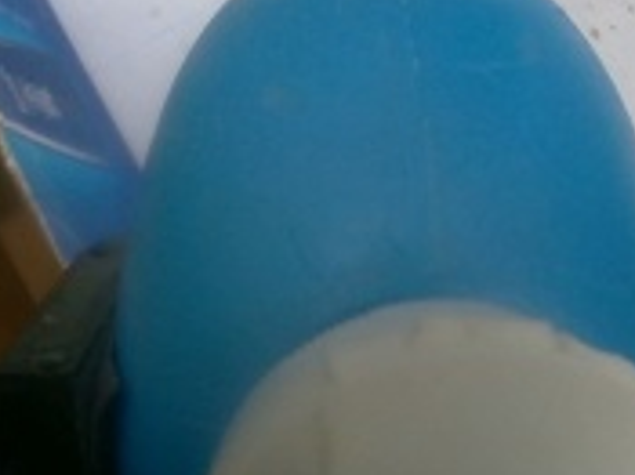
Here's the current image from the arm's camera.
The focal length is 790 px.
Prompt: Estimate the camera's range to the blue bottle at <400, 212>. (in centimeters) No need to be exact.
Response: 8

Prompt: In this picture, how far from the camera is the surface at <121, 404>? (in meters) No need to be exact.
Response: 0.08

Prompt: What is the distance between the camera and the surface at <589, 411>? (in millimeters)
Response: 58

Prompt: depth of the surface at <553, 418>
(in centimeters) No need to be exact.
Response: 6

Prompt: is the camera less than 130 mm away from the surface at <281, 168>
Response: yes

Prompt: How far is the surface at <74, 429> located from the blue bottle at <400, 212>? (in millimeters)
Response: 38

